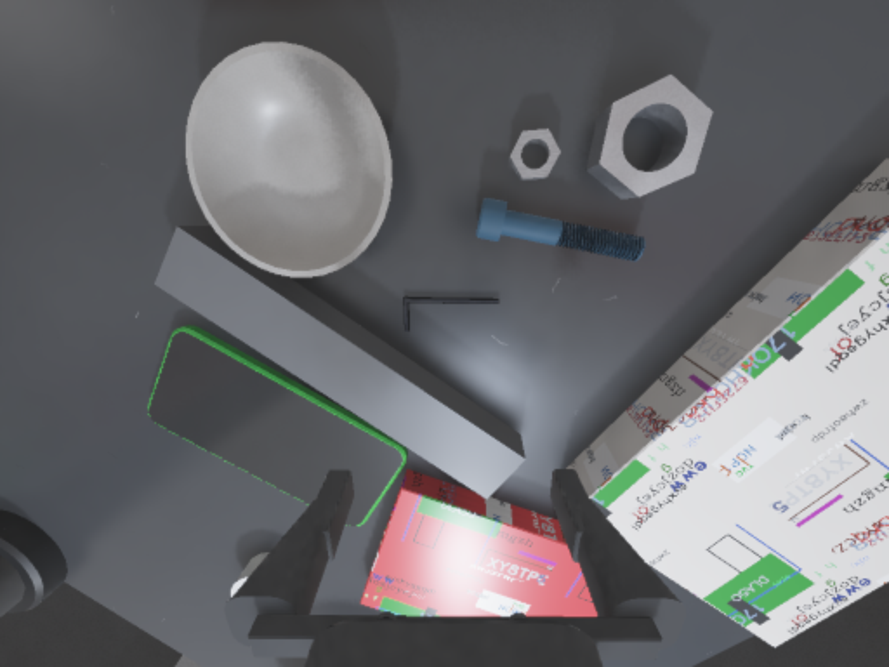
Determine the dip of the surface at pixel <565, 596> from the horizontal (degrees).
0
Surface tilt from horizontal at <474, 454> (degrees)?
0
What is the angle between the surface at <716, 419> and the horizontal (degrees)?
0
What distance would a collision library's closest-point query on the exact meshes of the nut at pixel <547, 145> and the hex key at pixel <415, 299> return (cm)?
5.8
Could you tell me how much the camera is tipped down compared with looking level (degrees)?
71
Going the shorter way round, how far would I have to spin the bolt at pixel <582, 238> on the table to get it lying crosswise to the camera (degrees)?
11
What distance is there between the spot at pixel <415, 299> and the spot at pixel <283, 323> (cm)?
6.9
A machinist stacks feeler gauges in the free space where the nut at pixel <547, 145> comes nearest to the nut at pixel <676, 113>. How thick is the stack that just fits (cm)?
1.5
